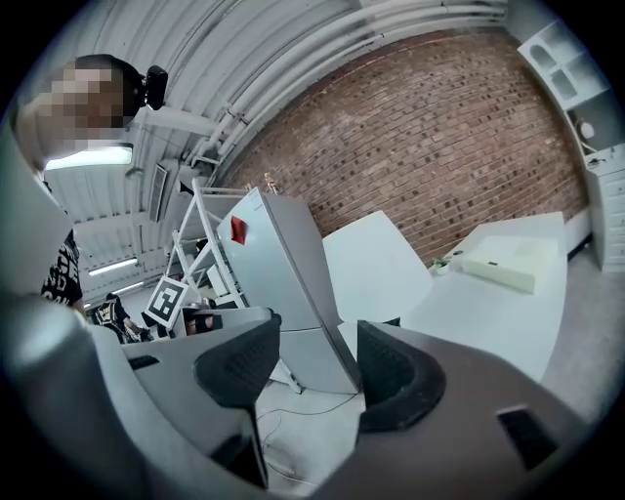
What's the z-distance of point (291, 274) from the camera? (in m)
0.755 metres.
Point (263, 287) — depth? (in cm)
87.1 centimetres.
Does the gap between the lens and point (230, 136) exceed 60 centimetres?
Yes.
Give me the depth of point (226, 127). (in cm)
107.5 centimetres.
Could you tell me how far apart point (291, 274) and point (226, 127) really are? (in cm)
154.7 centimetres.
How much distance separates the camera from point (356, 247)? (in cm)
26.7 centimetres.
